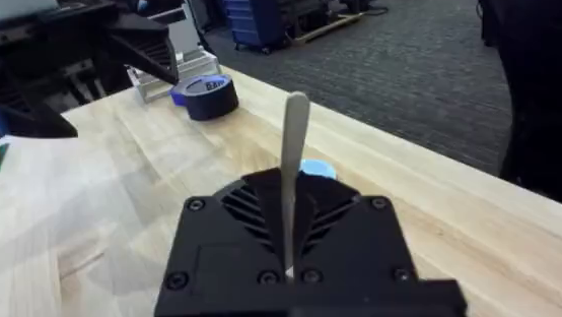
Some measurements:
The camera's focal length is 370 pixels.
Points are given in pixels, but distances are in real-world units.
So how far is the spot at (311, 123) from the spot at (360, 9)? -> approx 4575 millimetres
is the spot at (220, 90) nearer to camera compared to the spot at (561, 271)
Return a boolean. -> false
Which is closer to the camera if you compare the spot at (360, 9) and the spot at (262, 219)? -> Should be the spot at (262, 219).
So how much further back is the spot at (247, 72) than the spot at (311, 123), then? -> by 3123 millimetres
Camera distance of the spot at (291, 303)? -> I'd say 114 millimetres.
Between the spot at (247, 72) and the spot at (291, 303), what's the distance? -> 3692 millimetres or so.
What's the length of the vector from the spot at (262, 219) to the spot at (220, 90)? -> Approximately 494 millimetres.
